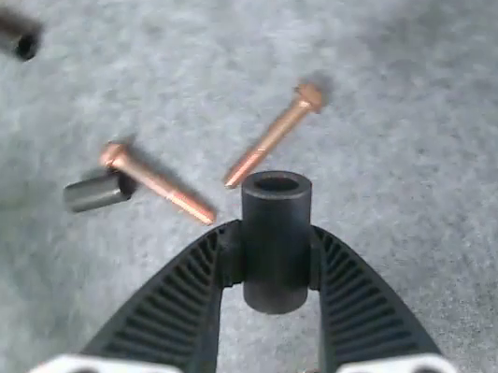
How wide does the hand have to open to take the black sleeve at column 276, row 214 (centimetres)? 1.9 centimetres
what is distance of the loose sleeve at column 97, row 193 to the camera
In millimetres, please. 242 millimetres
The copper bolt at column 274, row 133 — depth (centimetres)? 23.8 centimetres
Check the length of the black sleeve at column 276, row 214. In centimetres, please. 4.0 centimetres
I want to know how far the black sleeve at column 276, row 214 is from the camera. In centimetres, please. 10.5 centimetres
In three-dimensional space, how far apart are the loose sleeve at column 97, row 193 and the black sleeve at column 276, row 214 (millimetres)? 176 millimetres
